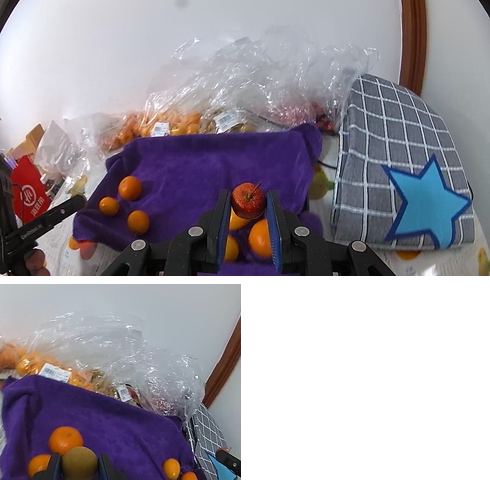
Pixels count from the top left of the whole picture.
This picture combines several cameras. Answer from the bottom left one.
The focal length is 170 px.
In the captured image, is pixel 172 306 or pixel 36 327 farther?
pixel 172 306

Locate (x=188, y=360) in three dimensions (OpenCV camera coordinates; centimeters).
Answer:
(15.6, -5.4, 37.1)

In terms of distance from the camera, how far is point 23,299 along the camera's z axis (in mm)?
315

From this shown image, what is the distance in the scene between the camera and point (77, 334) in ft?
1.21

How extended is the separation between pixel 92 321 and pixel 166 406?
10.88 inches

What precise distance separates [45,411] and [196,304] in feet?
1.87

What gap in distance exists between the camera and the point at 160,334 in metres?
0.52

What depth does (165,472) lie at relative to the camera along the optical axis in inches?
10.02

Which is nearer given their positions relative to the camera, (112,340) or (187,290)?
(112,340)

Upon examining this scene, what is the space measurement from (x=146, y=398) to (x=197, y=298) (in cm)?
40.3

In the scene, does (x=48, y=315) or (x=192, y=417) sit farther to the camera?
(x=192, y=417)

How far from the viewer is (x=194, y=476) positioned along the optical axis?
0.829ft

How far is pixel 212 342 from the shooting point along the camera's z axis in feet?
2.05

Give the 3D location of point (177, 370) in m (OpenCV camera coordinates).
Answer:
(0.138, -0.032, 0.397)

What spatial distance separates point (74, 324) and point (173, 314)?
318 mm

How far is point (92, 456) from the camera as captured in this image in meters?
0.10

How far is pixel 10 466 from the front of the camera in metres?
0.11
